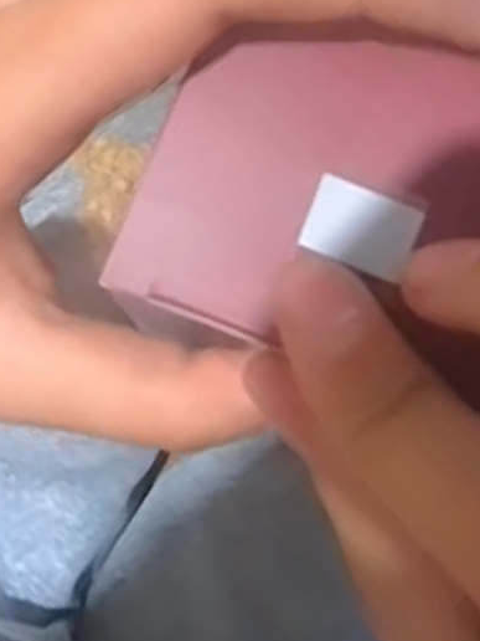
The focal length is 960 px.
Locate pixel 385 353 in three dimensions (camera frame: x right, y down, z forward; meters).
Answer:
(0.017, 0.004, 0.114)

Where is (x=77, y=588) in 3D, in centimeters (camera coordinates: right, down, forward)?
(-8.5, 13.8, 53.1)

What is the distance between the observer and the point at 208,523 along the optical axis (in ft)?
1.684

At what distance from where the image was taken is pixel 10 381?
0.152 m

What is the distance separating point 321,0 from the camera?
4.32 inches

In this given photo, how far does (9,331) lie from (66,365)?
0.40 inches

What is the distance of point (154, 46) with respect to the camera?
112 mm

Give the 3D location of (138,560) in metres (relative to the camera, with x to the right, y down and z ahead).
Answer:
(-0.054, 0.125, 0.533)

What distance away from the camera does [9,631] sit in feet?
1.519

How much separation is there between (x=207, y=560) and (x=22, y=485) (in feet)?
0.332

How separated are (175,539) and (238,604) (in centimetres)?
5.5

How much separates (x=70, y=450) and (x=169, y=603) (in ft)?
0.303

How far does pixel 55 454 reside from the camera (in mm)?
518

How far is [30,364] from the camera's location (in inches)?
5.90

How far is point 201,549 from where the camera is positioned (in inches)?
20.05

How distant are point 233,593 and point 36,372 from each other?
1.178 feet

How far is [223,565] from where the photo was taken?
495 mm
